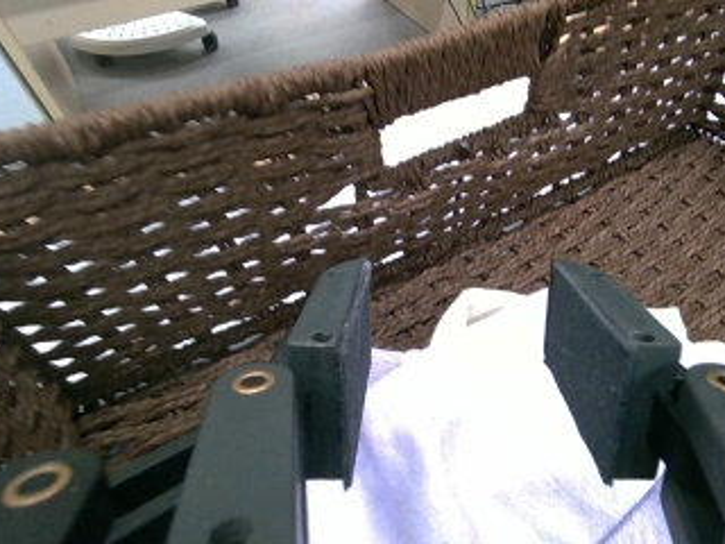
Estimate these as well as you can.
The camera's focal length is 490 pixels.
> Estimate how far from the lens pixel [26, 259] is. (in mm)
Roughly 164 mm
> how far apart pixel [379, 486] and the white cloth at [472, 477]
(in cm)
Roughly 2.9 cm
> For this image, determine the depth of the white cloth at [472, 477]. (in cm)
Roughly 14.8 cm
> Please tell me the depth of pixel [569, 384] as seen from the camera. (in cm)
Roughly 9.1 cm
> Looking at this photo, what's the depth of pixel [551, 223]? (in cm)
Roughly 25.7 cm
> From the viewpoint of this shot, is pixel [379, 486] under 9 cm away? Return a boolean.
False
